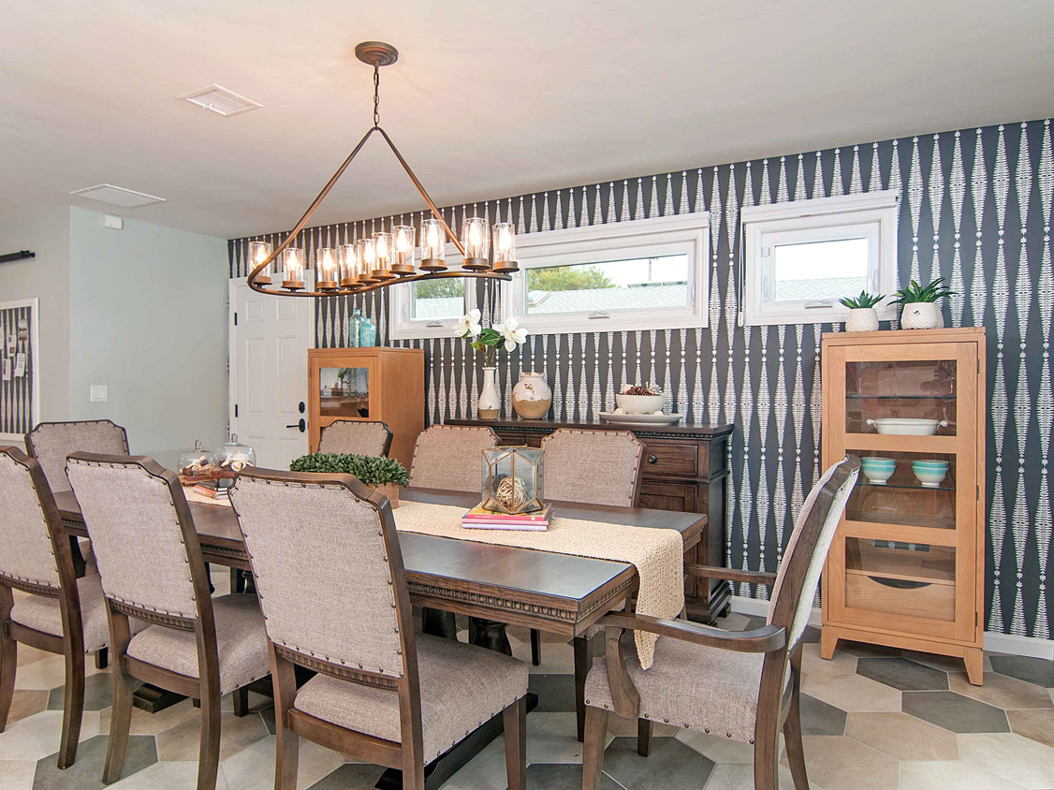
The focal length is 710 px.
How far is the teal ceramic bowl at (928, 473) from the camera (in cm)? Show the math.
Endpoints: (912, 469), (948, 469)
Physical span: about 15.6 cm
Span in the image = 948 - 912 = 36 px
Depth = focal length * physical span / span in the image = 710 * 15.6 / 36 = 307.7 cm
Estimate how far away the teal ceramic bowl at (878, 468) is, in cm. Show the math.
Endpoints: (861, 466), (896, 466)
Physical span: about 15.7 cm
Span in the image = 896 - 861 = 35 px
Depth = focal length * physical span / span in the image = 710 * 15.7 / 35 = 318.5 cm
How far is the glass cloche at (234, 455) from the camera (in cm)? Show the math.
Endpoints: (225, 442), (252, 466)
Physical span: about 14.8 cm
Span in the image = sqrt((252 - 225)^2 + (466 - 442)^2) = 36 px
Depth = focal length * physical span / span in the image = 710 * 14.8 / 36 = 291.9 cm
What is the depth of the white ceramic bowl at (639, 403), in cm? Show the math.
Endpoints: (616, 403), (663, 404)
Physical span: about 25.2 cm
Span in the image = sqrt((663 - 616)^2 + (404 - 403)^2) = 47 px
Depth = focal length * physical span / span in the image = 710 * 25.2 / 47 = 380.7 cm
